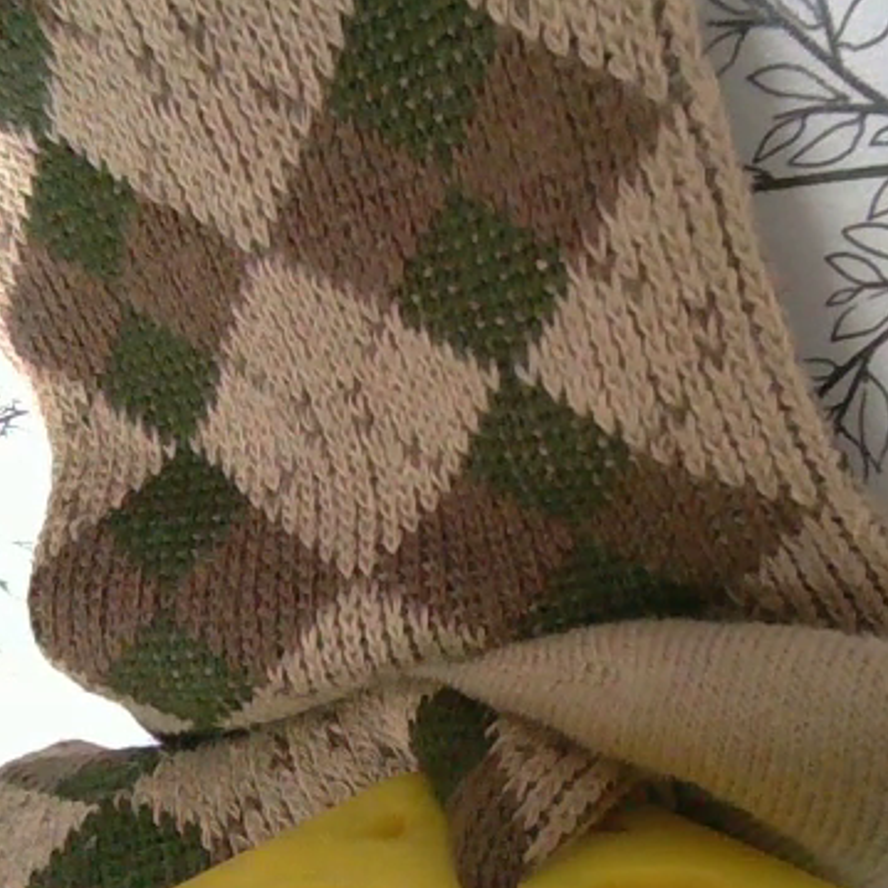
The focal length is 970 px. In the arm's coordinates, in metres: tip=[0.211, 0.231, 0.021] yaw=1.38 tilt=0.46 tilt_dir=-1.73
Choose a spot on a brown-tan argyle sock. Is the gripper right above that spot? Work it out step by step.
Brown-tan argyle sock: pixel (327, 176)
Where the gripper would land: (541, 732)
Gap right in the image ≈ -0.015 m
Gap up in the image ≈ 0.059 m
Image right, in the arm's axes = (cos(yaw), sin(yaw)) = (cos(1.38), sin(1.38)) = (0.190, 0.982)
Image up, in the arm's axes = (-sin(yaw), cos(yaw)) = (-0.982, 0.190)
Move = gap right · image right + gap up · image up = -0.015 · (0.190, 0.982) + 0.059 · (-0.982, 0.190) = (-0.061, -0.004) m
Goal = tip + move = (0.211, 0.231) + (-0.061, -0.004) = (0.150, 0.227) m
Distance to move = √((-0.061)² + (-0.004)²) = 0.061 m
Lined up (within 0.02 m)? 0.061 ≥ 0.02, so no
